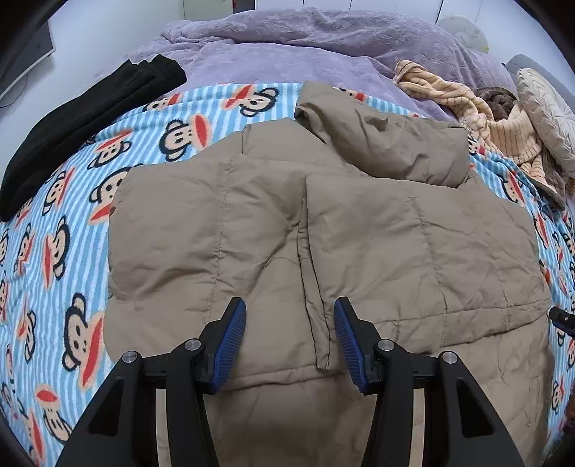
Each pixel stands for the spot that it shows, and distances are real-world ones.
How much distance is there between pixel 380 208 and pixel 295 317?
0.103 m

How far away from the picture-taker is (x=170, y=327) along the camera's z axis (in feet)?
0.410

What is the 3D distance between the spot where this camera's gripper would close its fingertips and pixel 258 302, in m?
0.019

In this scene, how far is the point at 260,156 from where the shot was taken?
18.6 centimetres

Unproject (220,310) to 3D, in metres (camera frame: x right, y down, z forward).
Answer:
(-0.043, 0.041, 0.127)

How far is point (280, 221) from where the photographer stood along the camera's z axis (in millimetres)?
152

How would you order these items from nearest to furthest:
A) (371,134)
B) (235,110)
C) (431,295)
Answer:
(431,295), (371,134), (235,110)

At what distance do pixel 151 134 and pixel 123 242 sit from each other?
194mm

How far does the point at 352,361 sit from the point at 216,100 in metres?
0.348

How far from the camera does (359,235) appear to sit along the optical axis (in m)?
0.152

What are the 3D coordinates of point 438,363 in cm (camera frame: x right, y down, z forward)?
(5.7, 4.6, 6.2)

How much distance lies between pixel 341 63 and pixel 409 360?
1.919 feet

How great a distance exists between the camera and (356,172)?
20.1 cm

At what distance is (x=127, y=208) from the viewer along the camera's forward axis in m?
0.147

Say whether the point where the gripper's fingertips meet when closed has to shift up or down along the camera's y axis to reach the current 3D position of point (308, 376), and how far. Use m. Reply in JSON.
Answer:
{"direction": "down", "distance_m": 0.047}

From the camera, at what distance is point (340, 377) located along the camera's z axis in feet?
0.406

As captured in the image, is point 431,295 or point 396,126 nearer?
point 431,295

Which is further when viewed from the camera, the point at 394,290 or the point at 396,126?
the point at 396,126

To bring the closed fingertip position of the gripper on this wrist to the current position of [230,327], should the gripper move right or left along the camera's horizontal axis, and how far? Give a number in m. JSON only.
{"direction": "left", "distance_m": 0.027}

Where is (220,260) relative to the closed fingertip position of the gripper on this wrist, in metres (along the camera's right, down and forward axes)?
(-0.044, -0.025, 0.007)

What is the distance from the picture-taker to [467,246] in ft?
0.489

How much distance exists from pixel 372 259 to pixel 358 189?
5.5 centimetres

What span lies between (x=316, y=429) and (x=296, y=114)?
288mm

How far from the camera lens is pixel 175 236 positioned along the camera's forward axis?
0.140 m

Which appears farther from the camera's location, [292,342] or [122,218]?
[122,218]

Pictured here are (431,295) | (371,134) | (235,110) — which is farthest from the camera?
(235,110)

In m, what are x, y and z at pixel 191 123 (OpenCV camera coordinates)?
(-0.134, -0.165, 0.247)
